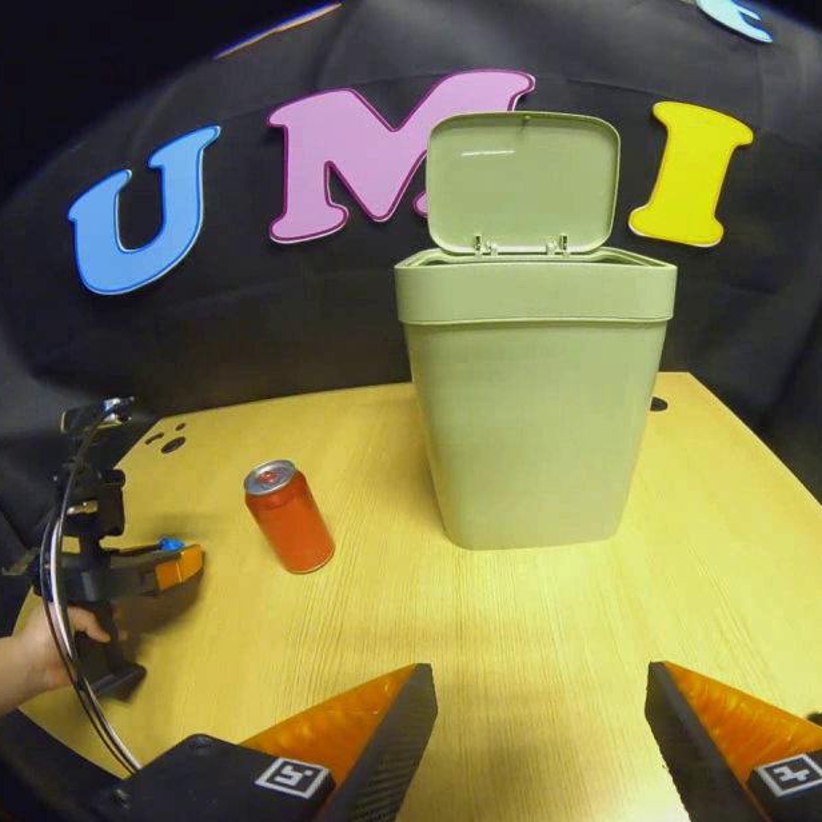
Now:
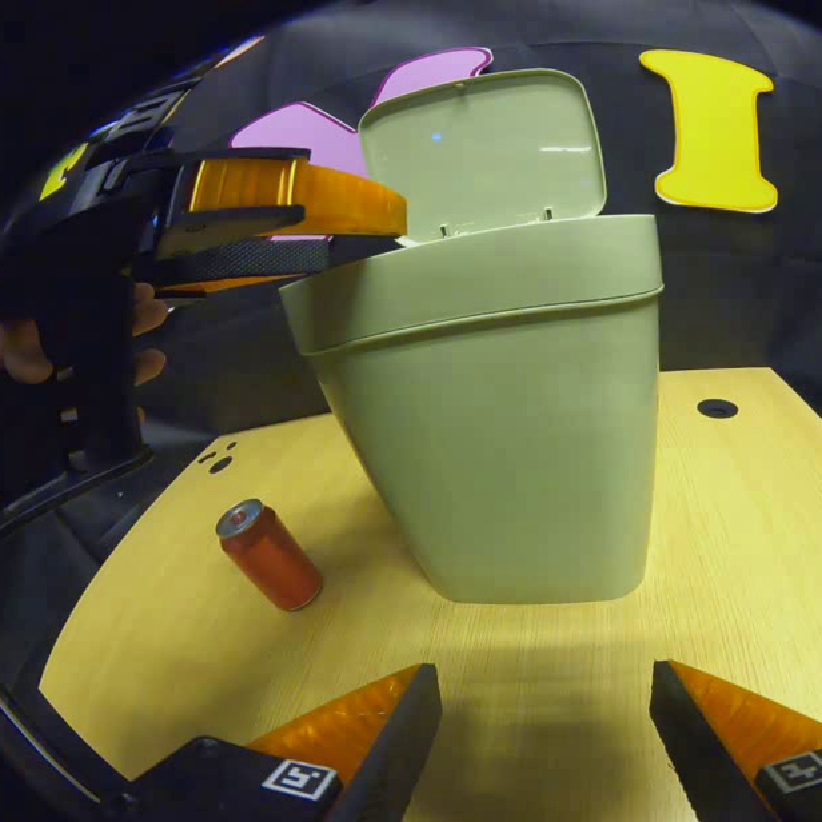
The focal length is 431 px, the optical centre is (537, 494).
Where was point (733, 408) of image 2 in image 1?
[664, 404]
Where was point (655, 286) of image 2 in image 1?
[669, 314]
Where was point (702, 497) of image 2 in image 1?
[649, 471]
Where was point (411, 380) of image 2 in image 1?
[502, 362]
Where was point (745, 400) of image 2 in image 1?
[672, 398]
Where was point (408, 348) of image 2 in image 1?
[509, 338]
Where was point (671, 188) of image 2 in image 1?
[642, 222]
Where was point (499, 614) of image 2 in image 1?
[510, 560]
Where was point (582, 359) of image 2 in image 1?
[622, 360]
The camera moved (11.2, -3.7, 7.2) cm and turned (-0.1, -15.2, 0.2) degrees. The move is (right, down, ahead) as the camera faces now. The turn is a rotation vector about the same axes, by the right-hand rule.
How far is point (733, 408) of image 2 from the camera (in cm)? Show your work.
Same point in image 1: (664, 404)
Lens distortion: too large to triangulate
Estimated depth ≈ 50.9 cm
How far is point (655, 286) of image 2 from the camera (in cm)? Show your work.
Same point in image 1: (669, 314)
Lens distortion: too large to triangulate
Estimated depth ≈ 17.5 cm
